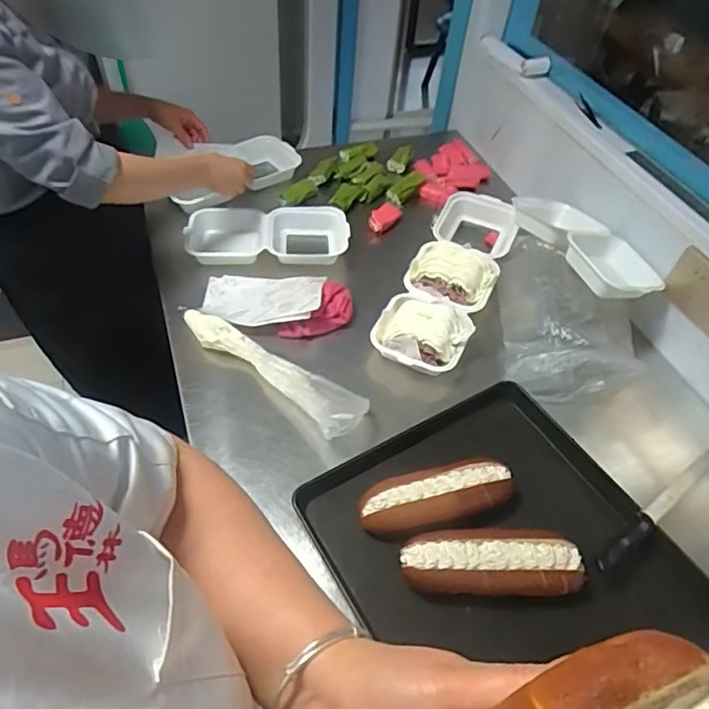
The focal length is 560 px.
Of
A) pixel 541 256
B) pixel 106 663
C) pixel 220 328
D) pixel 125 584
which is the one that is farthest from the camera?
pixel 541 256

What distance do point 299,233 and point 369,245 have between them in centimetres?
13.1

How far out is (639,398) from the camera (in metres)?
0.951

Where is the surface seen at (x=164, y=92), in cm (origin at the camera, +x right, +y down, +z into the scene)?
(-31.7, -43.8, 93.5)

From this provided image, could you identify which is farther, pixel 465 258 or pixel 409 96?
pixel 409 96

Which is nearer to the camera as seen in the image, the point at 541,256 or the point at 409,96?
the point at 541,256

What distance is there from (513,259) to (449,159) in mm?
301

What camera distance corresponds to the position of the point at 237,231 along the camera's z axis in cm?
100.7

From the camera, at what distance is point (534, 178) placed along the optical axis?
47.80 inches

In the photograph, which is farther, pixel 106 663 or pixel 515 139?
pixel 515 139

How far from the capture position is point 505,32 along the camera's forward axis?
1.106 metres

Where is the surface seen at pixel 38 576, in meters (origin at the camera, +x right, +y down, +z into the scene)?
(-0.126, 0.088, 0.224)

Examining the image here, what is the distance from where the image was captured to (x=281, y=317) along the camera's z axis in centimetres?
88.5

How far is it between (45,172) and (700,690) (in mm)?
805

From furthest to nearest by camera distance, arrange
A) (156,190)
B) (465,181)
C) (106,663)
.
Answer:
1. (465,181)
2. (156,190)
3. (106,663)

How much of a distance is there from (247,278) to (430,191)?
1.403ft

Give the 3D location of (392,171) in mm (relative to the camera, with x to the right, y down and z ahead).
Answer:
(77, -369, 1131)

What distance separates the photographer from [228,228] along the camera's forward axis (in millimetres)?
1001

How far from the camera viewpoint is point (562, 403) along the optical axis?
35.01 inches

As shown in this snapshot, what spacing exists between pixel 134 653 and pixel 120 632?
0.44 inches

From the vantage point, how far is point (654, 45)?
76.50 inches

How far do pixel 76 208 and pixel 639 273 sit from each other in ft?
2.823

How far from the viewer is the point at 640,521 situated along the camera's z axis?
74.5 centimetres
